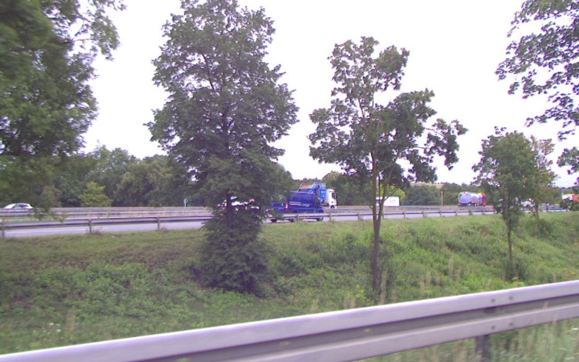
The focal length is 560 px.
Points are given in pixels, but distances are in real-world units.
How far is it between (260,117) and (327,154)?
18.4 ft

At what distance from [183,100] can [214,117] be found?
139cm

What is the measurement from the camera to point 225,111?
71.7 ft

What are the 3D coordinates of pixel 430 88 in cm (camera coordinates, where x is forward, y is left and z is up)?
(2950, -712, 452)

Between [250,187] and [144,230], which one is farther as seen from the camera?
[144,230]

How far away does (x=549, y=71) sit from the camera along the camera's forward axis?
19437 mm

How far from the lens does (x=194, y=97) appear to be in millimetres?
22734

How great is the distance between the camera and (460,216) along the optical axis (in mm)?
53983

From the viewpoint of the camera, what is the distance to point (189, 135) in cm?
2220

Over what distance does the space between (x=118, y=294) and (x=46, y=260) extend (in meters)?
3.41

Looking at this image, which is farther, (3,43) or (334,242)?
(334,242)

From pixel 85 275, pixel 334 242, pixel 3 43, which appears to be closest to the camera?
pixel 3 43

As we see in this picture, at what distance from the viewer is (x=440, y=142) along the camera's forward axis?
27.3 meters

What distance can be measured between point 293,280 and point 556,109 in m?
13.2

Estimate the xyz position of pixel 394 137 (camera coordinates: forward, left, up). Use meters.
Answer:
(30.81, -5.55, 2.25)

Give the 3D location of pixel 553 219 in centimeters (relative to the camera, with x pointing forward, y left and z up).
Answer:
(7335, -3251, -461)

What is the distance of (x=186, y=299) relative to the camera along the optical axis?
20382 mm

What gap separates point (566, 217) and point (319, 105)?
5764 cm

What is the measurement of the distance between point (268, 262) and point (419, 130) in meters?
9.27

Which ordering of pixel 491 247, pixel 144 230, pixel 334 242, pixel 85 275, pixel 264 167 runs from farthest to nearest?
pixel 491 247 > pixel 334 242 > pixel 144 230 > pixel 264 167 > pixel 85 275

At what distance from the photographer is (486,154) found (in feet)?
137

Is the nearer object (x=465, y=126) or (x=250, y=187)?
(x=250, y=187)

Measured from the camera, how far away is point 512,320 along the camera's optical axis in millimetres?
4495
